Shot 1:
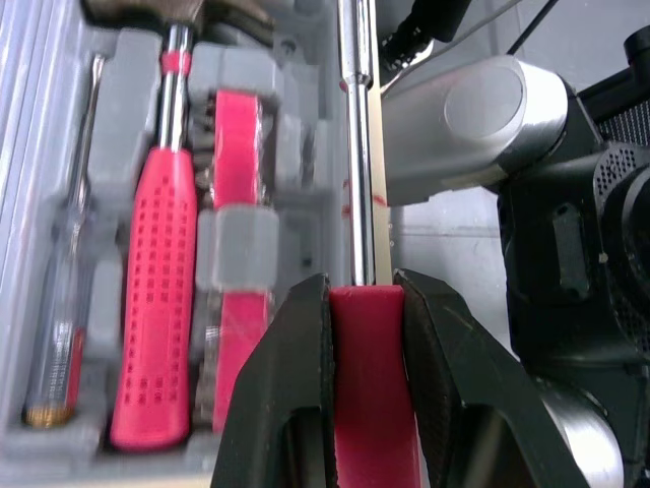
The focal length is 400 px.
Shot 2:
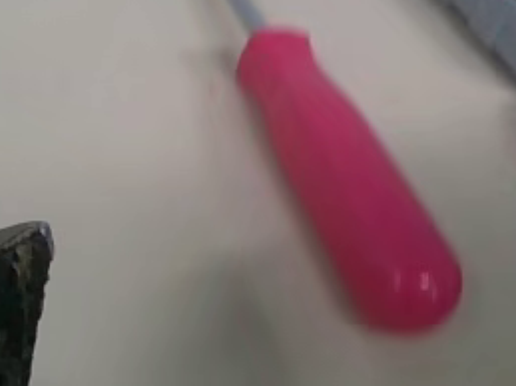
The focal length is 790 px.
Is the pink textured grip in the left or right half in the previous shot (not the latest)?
Left.
